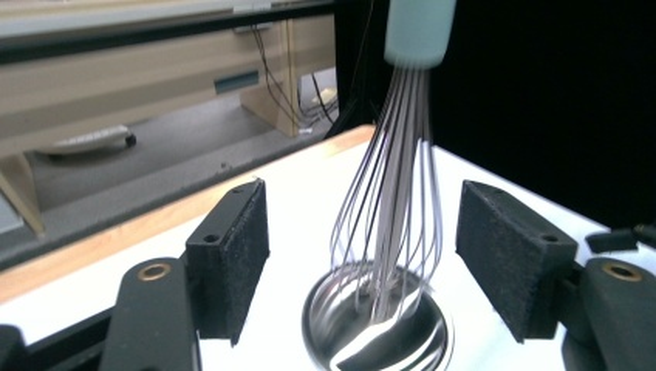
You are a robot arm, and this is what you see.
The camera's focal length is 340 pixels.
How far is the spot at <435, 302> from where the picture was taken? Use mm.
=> 343 millimetres.
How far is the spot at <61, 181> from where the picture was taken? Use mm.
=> 1563 millimetres.
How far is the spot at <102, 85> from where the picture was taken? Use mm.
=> 1203 millimetres.
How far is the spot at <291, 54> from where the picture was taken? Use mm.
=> 1579 millimetres.
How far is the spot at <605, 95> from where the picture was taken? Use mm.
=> 763 millimetres.
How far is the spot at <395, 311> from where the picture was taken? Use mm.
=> 332 millimetres.
